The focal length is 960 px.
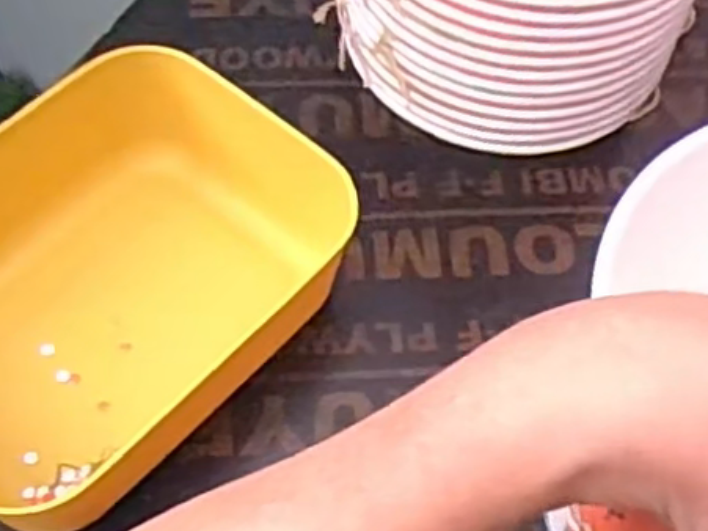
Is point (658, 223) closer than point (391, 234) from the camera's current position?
Yes

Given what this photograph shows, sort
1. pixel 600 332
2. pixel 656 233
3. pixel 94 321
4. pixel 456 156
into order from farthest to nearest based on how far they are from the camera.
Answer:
pixel 456 156, pixel 94 321, pixel 656 233, pixel 600 332

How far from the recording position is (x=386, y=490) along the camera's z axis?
20.8 cm

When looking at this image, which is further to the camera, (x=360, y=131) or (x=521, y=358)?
(x=360, y=131)

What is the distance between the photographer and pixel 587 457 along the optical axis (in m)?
0.190

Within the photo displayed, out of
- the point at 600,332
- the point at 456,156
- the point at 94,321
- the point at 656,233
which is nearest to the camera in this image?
the point at 600,332

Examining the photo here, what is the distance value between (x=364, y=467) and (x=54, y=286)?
0.806 feet

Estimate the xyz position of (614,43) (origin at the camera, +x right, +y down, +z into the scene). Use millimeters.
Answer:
(111, -94, 427)

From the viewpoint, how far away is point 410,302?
42.5cm

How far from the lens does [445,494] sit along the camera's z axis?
0.201m

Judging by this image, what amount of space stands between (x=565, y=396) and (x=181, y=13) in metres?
0.387

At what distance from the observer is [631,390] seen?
18.8 centimetres

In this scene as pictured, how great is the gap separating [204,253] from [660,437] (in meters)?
0.280

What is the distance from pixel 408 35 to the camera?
44.5cm

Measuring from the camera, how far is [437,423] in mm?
207

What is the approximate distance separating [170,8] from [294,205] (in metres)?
0.164

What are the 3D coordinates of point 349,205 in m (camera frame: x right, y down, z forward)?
(-0.002, -0.023, 0.385)

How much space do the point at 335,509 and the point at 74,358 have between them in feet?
0.715

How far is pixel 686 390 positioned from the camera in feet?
0.614

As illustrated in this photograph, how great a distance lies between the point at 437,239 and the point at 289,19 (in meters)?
0.161

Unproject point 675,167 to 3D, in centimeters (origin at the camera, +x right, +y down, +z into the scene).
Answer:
(9.7, -2.9, 29.8)

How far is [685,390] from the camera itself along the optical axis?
18.7 cm

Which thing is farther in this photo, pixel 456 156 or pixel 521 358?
pixel 456 156
